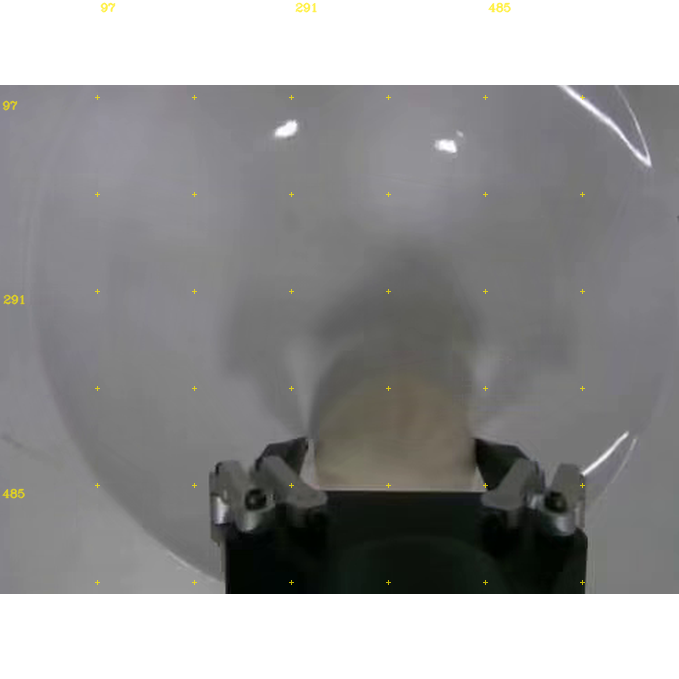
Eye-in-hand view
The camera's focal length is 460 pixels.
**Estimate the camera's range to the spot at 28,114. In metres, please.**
Maybe 0.246 meters.

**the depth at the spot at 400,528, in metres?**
I'd estimate 0.144 meters.

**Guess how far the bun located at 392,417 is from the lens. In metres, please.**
The camera is 0.236 meters from the bun located at 392,417.

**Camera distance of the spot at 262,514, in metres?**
The camera is 0.143 meters from the spot at 262,514.

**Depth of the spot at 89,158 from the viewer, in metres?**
It's about 0.222 meters away.

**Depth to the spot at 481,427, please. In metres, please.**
0.242 meters, roughly.

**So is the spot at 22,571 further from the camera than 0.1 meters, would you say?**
Yes.

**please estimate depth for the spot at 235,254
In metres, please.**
I'd say 0.240 meters.

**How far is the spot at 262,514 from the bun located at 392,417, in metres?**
Roughly 0.107 meters.

